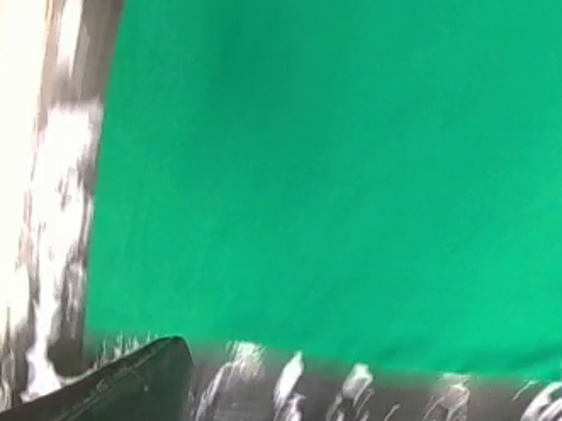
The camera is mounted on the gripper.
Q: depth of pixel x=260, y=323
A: 11.1 inches
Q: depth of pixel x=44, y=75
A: 9.6 inches
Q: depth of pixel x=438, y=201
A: 10.8 inches
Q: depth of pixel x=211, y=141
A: 10.1 inches
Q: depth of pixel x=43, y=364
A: 10.9 inches
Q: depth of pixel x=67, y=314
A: 10.7 inches
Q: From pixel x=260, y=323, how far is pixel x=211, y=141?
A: 3.1 inches
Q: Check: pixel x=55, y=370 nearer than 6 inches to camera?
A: no
